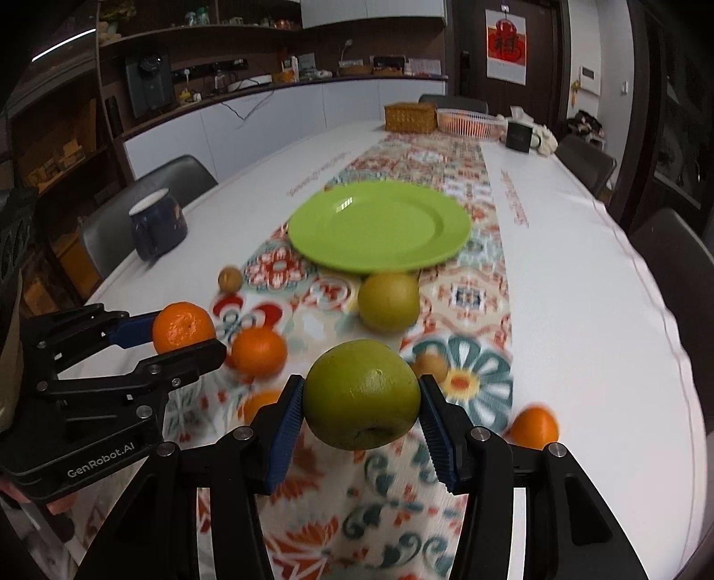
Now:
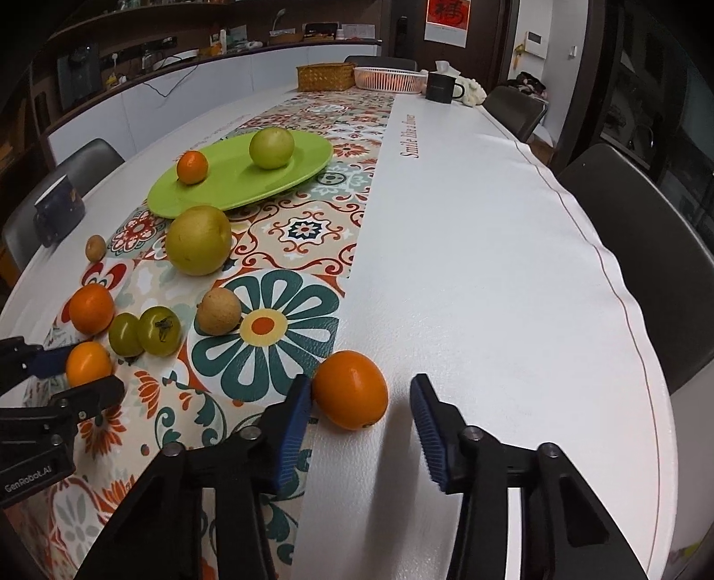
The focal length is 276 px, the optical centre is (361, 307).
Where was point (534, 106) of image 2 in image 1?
[605, 160]
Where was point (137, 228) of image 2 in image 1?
[277, 265]
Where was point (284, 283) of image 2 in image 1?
[466, 348]
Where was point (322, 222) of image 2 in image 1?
[480, 290]
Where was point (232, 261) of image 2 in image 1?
[413, 322]
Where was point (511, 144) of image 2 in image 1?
[590, 204]
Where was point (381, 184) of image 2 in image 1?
[512, 255]
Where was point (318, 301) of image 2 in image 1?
[495, 365]
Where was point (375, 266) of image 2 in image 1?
[528, 336]
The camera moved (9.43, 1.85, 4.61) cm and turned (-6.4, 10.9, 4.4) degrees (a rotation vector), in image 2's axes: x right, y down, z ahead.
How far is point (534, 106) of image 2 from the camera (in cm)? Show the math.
Same point in image 1: (605, 160)
Lens distortion: too large to triangulate
Depth by eye ~ 45.6 cm
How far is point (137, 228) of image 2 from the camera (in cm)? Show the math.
Same point in image 1: (277, 265)
Lens distortion: too large to triangulate
Depth by eye ~ 21.9 cm
